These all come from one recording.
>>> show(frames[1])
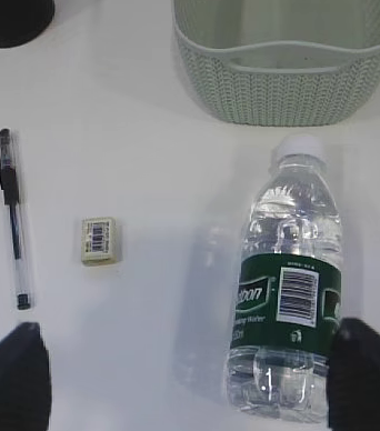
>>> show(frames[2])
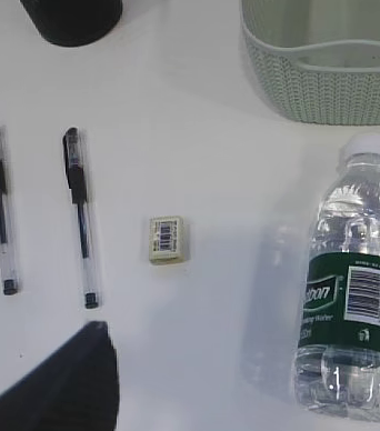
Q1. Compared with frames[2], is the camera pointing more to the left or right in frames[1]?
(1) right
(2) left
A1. 1

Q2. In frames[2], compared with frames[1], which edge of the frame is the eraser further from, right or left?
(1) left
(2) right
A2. 1

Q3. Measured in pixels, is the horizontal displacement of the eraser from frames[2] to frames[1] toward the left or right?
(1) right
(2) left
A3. 2

